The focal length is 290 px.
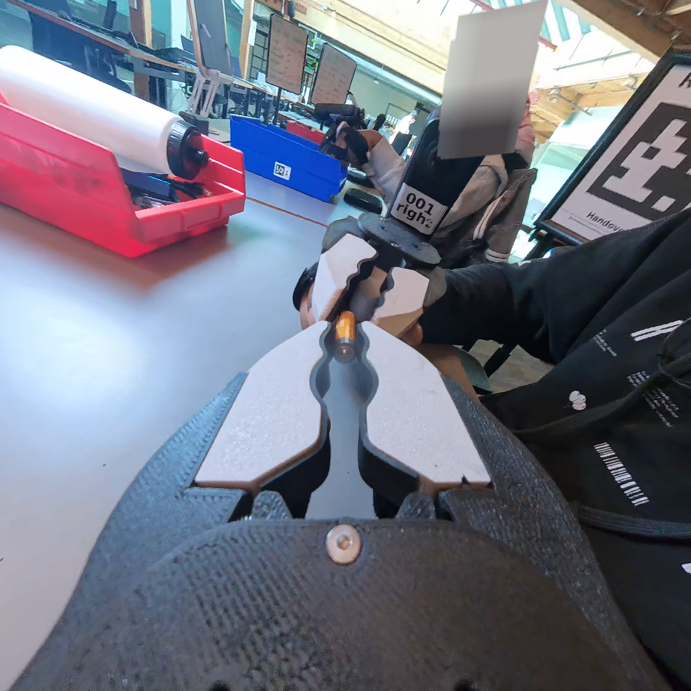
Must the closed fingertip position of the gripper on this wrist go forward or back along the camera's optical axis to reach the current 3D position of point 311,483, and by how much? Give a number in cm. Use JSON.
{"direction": "back", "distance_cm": 7.0}

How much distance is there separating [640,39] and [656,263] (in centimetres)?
606.0

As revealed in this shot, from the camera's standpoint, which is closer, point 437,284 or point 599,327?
point 437,284

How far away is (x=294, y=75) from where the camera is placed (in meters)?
1.95

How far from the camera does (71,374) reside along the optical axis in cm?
19.2

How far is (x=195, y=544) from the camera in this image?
49mm

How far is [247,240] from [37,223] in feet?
0.73

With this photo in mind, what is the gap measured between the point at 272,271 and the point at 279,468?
359 millimetres

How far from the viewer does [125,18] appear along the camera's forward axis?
3.60 meters

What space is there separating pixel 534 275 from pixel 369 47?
6.68 metres

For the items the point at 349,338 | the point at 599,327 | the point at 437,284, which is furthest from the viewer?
the point at 599,327

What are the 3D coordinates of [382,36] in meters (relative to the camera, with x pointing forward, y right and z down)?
(4.765, 0.606, -5.072)

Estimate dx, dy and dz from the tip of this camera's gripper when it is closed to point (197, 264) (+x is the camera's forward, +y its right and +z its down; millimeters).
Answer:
(198, -175, -86)

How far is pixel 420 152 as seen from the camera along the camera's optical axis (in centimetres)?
19.9

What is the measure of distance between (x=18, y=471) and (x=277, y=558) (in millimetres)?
183

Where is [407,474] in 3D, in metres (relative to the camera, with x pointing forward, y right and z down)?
(0.065, 0.014, 0.029)

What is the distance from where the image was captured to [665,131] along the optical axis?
0.49 m

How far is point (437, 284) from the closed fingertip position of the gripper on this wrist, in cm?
9.7

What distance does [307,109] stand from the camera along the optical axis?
2954 mm

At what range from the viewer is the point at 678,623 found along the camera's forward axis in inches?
6.30

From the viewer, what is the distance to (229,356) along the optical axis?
0.25 m

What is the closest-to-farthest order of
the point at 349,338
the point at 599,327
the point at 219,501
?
the point at 219,501
the point at 349,338
the point at 599,327

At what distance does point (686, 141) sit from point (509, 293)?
43.8cm

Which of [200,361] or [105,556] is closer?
[105,556]

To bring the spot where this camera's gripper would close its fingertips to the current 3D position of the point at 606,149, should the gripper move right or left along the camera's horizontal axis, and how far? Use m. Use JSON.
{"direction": "right", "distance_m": 0.499}

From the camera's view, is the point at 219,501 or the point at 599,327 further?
the point at 599,327

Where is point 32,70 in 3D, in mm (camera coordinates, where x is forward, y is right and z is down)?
(325, -351, -308)
